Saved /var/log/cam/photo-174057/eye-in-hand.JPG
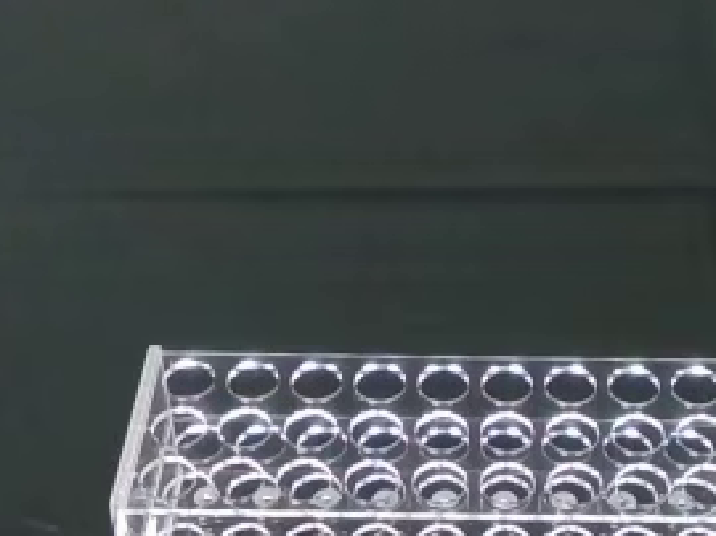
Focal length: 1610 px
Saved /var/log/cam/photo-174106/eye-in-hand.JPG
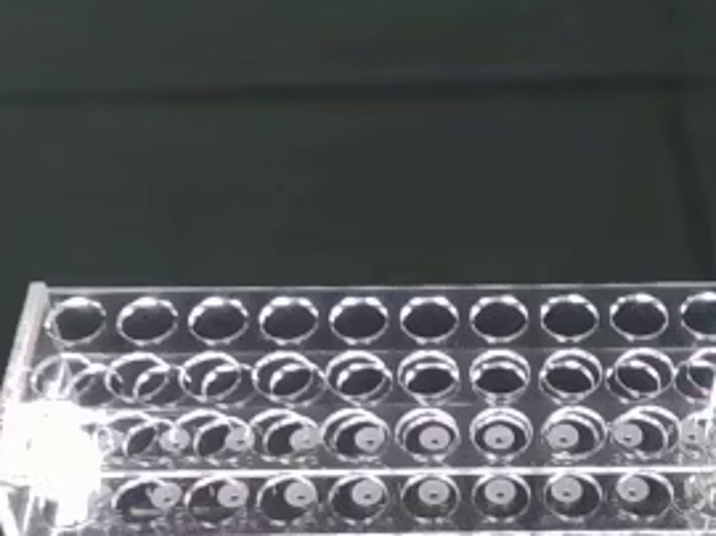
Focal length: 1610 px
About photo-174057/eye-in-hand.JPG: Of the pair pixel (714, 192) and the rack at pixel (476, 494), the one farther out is pixel (714, 192).
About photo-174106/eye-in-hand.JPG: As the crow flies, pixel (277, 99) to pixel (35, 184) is 4.5 inches.
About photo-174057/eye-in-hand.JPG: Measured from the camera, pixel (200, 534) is 24.0 inches away.
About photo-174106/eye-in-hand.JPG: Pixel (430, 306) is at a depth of 22.1 inches.
